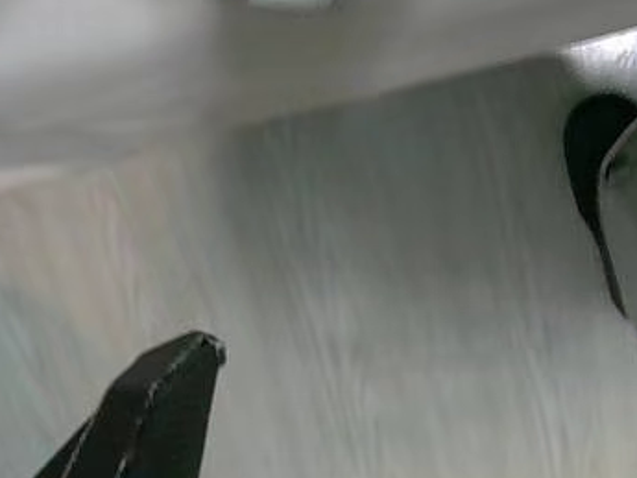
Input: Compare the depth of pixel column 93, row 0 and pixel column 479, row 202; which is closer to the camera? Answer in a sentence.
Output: I'd say pixel column 93, row 0.
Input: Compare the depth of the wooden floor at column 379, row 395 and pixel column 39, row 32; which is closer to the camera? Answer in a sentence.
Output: I'd say pixel column 39, row 32.
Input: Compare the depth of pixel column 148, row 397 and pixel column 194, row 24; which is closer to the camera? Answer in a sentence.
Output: I'd say pixel column 148, row 397.
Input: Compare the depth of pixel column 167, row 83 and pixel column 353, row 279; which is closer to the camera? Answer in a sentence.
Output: I'd say pixel column 167, row 83.
